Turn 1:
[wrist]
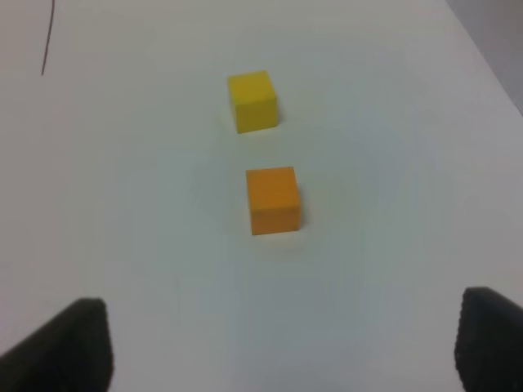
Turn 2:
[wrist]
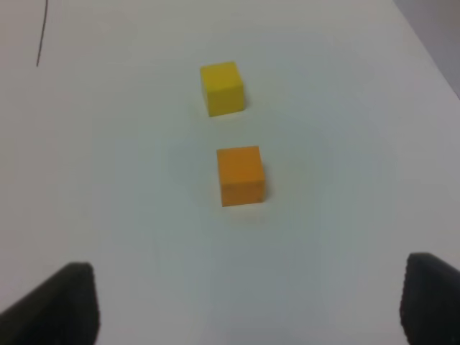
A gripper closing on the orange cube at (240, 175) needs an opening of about 0.04 m.
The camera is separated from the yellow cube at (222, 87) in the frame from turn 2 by 0.46 m.
